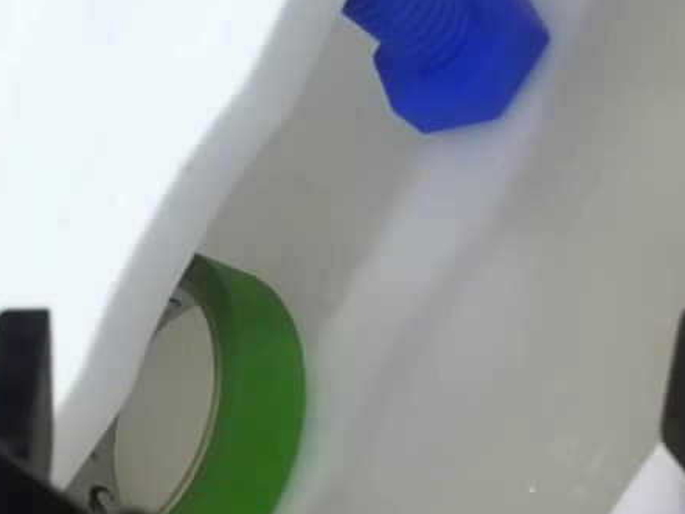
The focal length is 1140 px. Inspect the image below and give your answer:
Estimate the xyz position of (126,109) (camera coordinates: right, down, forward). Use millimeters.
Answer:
(-60, -41, 312)

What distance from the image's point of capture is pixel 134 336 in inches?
11.50

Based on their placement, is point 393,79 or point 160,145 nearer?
point 160,145

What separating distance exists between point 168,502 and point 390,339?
80mm

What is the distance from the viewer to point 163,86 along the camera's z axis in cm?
30.2

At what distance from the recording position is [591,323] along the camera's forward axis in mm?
292

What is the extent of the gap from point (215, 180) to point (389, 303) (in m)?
0.08

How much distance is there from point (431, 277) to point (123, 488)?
0.415 ft

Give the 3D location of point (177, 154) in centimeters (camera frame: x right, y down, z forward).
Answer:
(-4.2, -2.6, 28.6)

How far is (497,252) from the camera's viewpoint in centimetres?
32.0

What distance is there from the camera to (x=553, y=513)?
0.28m

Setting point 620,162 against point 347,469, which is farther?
point 347,469

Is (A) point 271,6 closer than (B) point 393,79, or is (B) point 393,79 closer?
(A) point 271,6

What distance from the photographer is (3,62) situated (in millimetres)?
387

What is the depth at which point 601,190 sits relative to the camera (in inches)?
11.90

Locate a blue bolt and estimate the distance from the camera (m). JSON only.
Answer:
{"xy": [460, 48], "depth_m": 0.315}

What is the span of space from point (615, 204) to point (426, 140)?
69 millimetres

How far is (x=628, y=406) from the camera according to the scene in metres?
0.28
